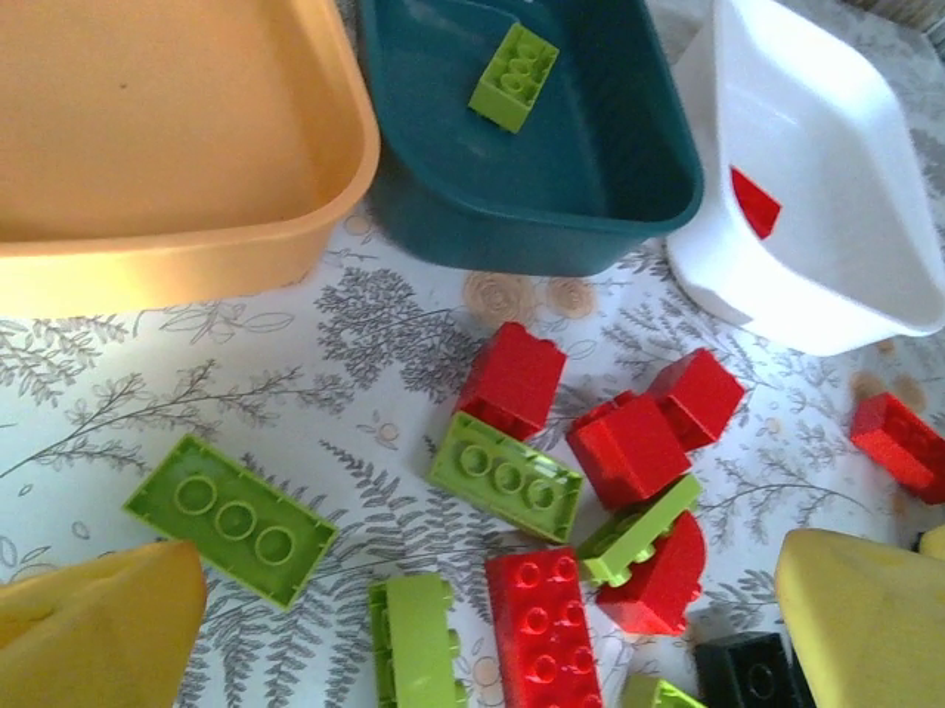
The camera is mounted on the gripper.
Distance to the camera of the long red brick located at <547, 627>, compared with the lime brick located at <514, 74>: closer.
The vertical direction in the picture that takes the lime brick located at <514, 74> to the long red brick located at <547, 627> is down.
